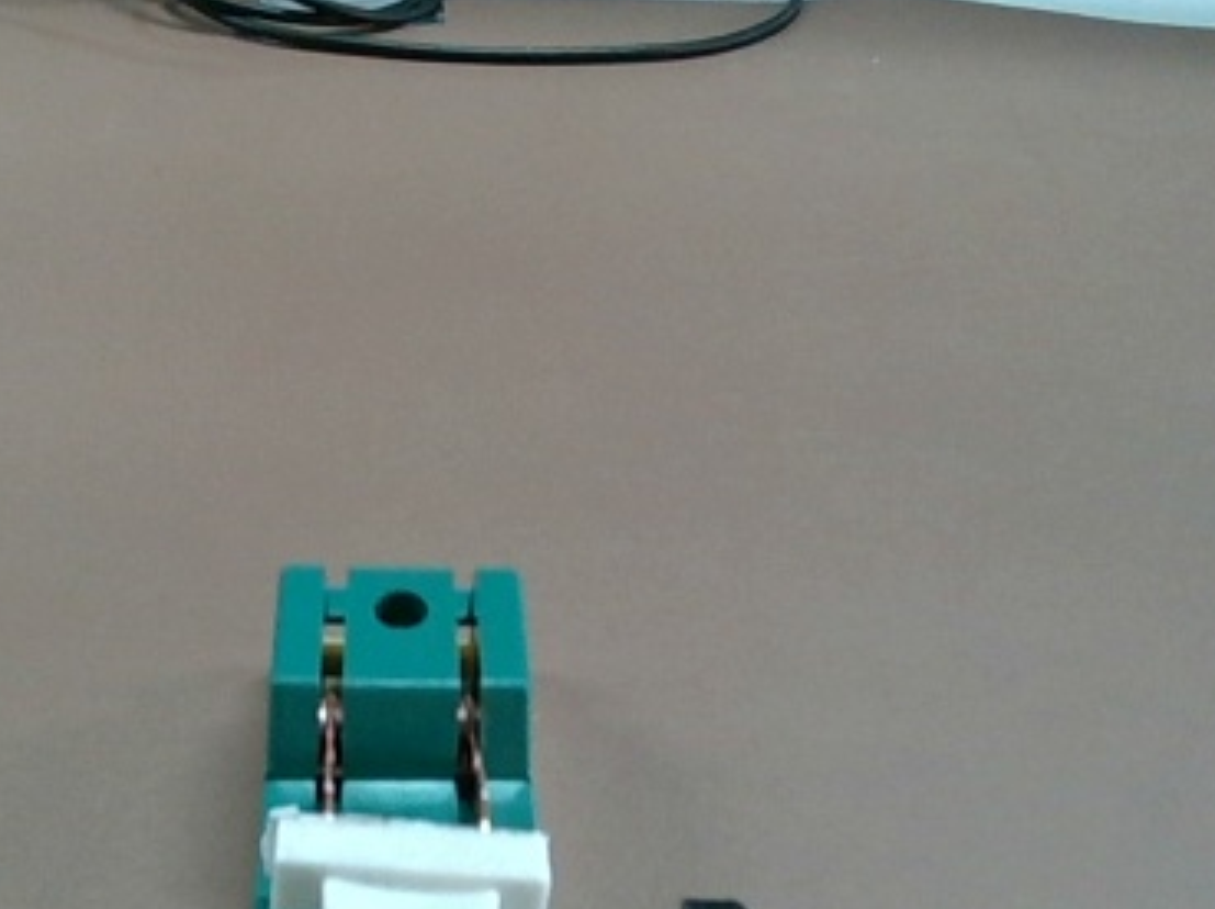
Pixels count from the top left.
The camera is 197 mm above the work surface.
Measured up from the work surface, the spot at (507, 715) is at 42 mm.
